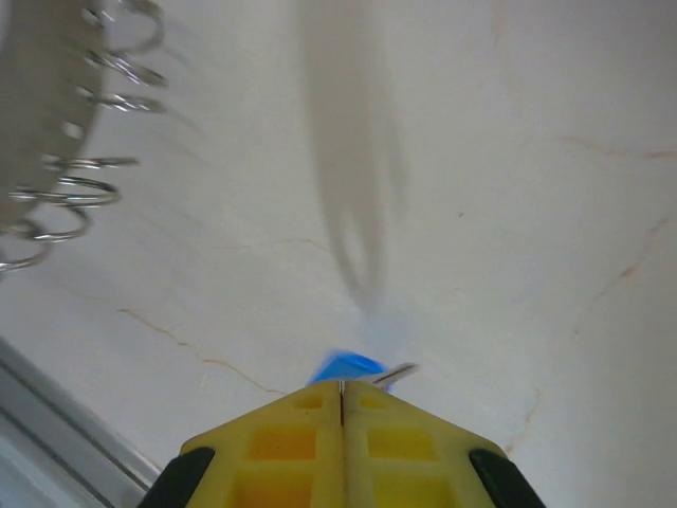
what depth is the blue-tagged key at (344, 368) at

15.9 cm

is the spot at pixel (212, 313) behind the spot at pixel (437, 197) depth-wise
Write 1 for yes and 0 for no.

1

I'm trying to figure out if the spot at pixel (348, 67) or the spot at pixel (158, 280) is closer to the camera. Which?

The spot at pixel (348, 67)

Which one's further back, the spot at pixel (288, 454) or the spot at pixel (284, 162)?

The spot at pixel (284, 162)

Give an estimate of the distance between the spot at pixel (284, 162) and the blue-tagged key at (344, 368).

8.0 cm

